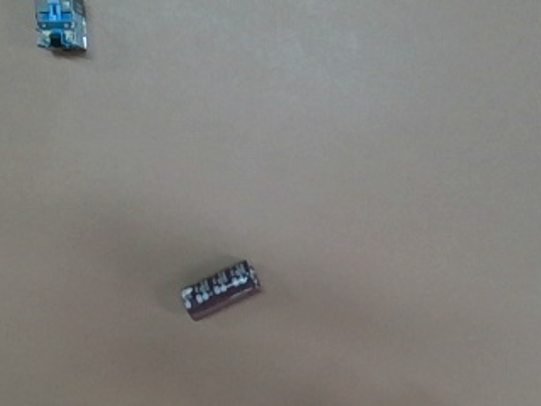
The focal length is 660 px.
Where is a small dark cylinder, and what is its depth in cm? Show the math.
Pixel: (222, 290)
Opposite edges: (184, 307), (256, 273)
Apparent size = √((256 − 184)² + (307 − 273)²) = 80 px
Actual size ≈ 6.5 cm
Depth = focal length × actual size / apparent size = 660 × 6.5 / 80 = 53.6 cm
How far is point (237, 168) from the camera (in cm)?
53.5
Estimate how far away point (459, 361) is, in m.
0.57
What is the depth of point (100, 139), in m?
0.54
